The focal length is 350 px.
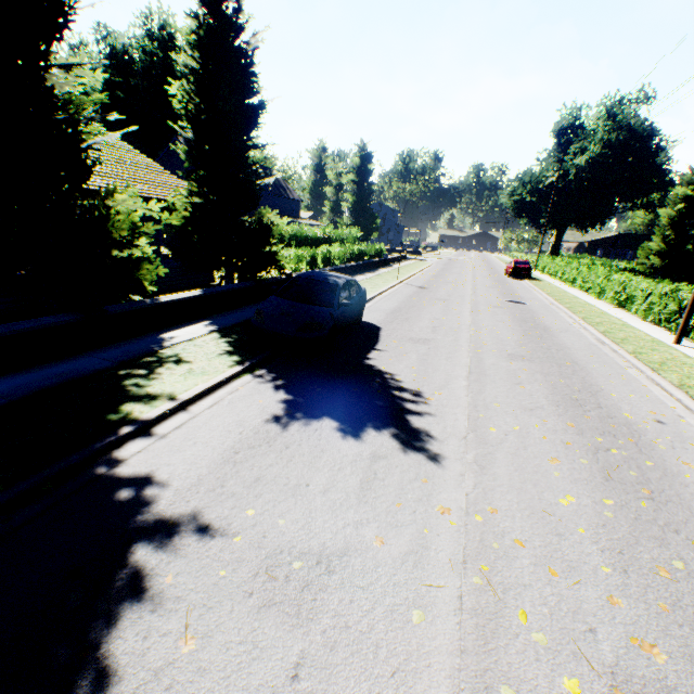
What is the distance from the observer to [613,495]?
441 cm

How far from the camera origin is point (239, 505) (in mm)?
3754

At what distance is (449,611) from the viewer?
2863mm

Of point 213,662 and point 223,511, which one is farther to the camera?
point 223,511

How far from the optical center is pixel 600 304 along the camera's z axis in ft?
65.3

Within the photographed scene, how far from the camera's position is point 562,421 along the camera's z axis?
20.3 feet

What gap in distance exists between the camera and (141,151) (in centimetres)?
4569

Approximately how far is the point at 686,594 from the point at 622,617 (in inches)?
32.4

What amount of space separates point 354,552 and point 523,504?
7.13 ft

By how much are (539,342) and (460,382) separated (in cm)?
539

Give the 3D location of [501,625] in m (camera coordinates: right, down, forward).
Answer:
(1.24, 2.24, 2.79)

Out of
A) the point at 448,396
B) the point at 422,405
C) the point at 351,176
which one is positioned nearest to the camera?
the point at 422,405

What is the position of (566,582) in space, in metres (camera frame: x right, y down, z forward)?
(2.02, 2.17, 3.19)

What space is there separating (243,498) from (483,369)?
6447 millimetres

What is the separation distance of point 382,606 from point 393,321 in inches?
395

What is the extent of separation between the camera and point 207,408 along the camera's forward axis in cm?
566

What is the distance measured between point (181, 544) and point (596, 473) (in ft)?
17.2

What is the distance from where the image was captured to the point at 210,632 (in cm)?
257

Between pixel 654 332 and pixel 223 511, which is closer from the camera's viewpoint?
pixel 223 511

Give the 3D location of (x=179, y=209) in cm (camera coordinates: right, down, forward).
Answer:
(-624, -511, 1293)

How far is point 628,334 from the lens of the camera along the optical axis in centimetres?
1288

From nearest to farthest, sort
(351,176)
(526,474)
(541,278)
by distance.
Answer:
(526,474) < (541,278) < (351,176)

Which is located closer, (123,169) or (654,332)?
(123,169)
